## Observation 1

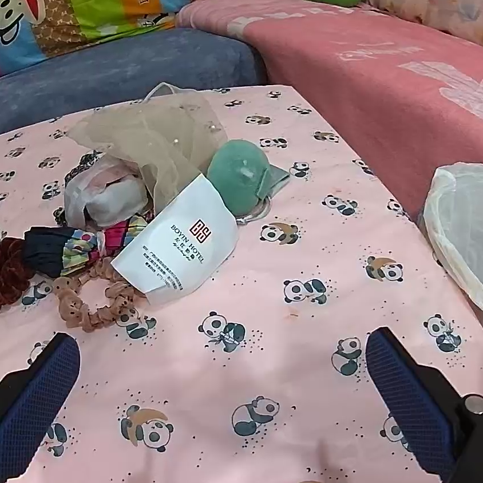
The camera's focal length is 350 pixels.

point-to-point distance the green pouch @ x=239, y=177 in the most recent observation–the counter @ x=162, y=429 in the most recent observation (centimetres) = 22.2
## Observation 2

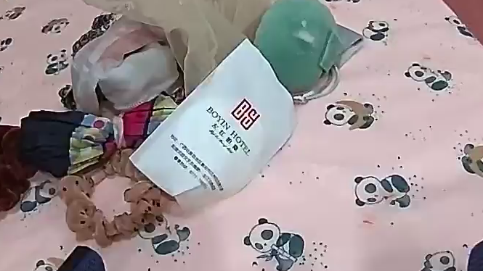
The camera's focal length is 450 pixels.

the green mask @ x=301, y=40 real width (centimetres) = 6.9
